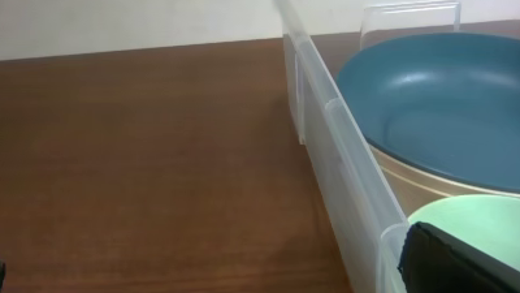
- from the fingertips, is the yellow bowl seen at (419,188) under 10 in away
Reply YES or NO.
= YES.
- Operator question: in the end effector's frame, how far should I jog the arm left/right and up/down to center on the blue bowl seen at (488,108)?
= 9.6 in to the right and 3.7 in down.
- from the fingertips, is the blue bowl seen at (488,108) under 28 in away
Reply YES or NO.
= YES.
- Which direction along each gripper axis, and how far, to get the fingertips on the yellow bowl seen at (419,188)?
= 5.2 in to the right, 3.6 in down and 5.4 in forward.
